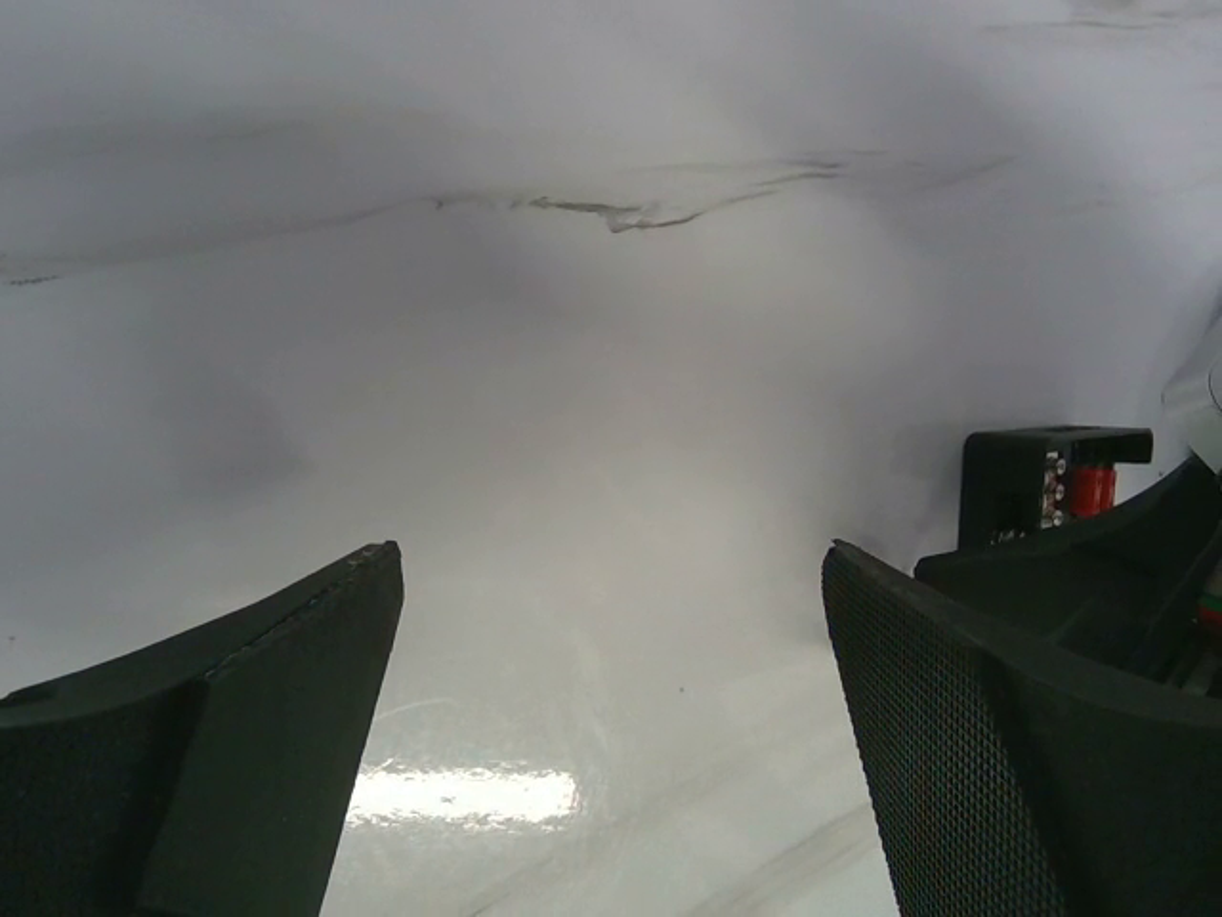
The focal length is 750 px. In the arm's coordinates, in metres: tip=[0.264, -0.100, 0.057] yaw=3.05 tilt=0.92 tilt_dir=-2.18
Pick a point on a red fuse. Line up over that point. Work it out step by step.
Red fuse: pixel (1093, 486)
Spot straight below the gripper: (478, 512)
Offset right in the image ≈ 0.246 m
Offset up in the image ≈ -0.009 m (measured in the arm's xy plane; from this camera angle, the point appears above the landing spot)
Image right, in the arm's axes = (cos(yaw), sin(yaw)) = (cos(3.05), sin(3.05)) = (-0.996, 0.091)
Image up, in the arm's axes = (-sin(yaw), cos(yaw)) = (-0.091, -0.996)
Move = offset right · image right + offset up · image up = 0.246 · (-0.996, 0.091) + (-0.009) · (-0.091, -0.996) = (-0.244, 0.031) m
New position = tip + move = (0.264, -0.100) + (-0.244, 0.031) = (0.020, -0.069) m
Distance to move = √((-0.244)² + 0.031²) = 0.246 m
Lined up to begin with (within 0.02 m)? 0.246 ≥ 0.02, so no
